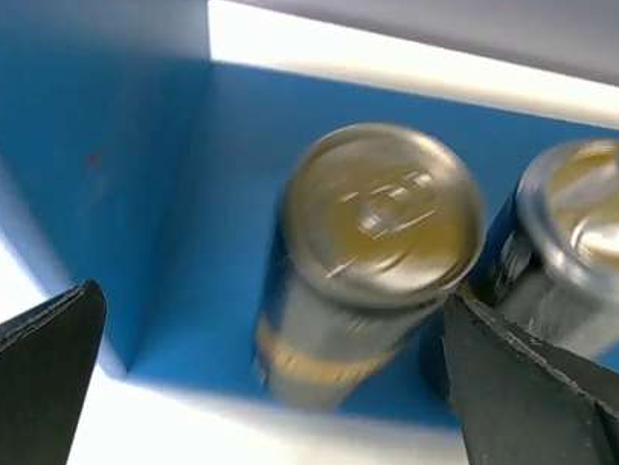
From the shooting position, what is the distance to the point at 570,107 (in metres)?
0.394

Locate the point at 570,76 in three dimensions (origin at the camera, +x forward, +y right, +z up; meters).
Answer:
(0.410, 0.179, 0.106)

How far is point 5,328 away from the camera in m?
0.111

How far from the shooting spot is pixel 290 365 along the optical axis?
0.222 meters

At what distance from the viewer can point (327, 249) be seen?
15.5 cm

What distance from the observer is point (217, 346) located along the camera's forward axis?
289 millimetres

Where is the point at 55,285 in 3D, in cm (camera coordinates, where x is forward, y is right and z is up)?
(17.9, -7.7, -1.6)

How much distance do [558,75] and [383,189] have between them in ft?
0.988

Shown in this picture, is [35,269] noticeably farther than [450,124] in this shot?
No

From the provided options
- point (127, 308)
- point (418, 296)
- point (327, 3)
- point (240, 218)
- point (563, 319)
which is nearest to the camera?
point (418, 296)

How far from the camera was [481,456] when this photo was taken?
4.67 inches

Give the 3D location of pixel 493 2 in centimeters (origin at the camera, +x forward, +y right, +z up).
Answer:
(37.6, 11.5, 14.5)

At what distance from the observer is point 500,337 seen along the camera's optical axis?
0.110 meters

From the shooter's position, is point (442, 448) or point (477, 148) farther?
point (477, 148)

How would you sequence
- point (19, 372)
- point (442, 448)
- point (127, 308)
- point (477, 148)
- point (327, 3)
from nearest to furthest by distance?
point (19, 372)
point (127, 308)
point (442, 448)
point (477, 148)
point (327, 3)

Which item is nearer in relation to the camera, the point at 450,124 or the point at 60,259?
the point at 60,259

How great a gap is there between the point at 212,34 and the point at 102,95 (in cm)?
22.2

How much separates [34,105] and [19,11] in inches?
0.89

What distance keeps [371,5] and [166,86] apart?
186mm

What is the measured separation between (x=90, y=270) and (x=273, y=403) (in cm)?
12.1

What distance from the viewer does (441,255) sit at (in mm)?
159

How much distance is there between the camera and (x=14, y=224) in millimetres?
142

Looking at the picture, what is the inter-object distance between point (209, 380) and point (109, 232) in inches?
3.94
